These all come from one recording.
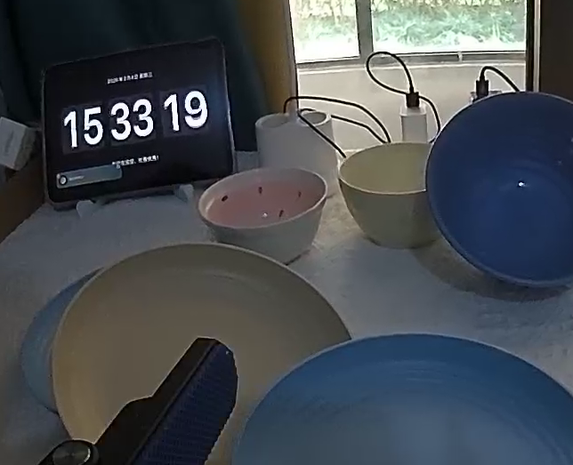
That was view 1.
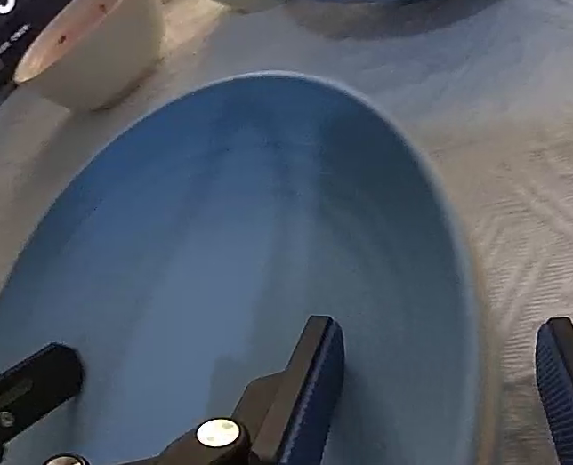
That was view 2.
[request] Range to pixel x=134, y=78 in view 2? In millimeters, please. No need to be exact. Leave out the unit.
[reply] 342
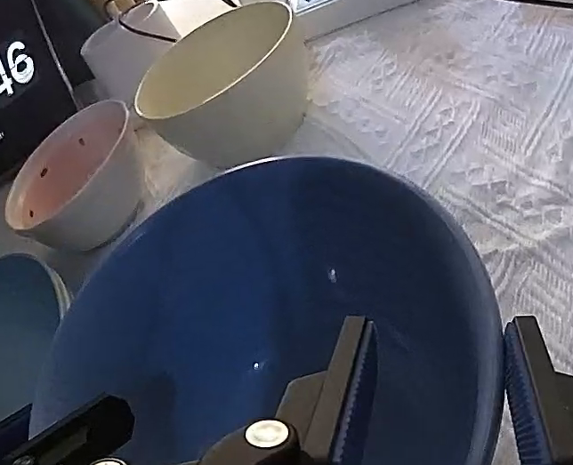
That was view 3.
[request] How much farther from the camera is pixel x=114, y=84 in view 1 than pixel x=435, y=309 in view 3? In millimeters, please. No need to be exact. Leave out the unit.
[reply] 493
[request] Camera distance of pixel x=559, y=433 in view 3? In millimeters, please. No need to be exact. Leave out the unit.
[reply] 75
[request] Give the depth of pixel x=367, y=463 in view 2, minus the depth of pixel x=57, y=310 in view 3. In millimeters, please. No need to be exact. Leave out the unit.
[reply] -203
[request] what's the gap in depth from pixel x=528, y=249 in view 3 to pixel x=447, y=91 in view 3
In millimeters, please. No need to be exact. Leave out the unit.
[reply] 90
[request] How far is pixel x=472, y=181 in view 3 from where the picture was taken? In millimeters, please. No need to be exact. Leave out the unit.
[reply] 261
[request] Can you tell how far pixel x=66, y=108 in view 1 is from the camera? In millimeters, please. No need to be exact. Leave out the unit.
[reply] 656
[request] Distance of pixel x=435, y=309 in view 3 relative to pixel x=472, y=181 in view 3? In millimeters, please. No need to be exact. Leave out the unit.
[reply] 117
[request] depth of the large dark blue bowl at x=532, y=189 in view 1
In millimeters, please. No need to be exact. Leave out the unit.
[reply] 454
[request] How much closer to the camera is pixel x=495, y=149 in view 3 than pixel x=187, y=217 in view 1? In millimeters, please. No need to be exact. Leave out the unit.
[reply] 347
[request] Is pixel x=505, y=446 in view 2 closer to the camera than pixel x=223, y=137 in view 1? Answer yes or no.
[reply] yes
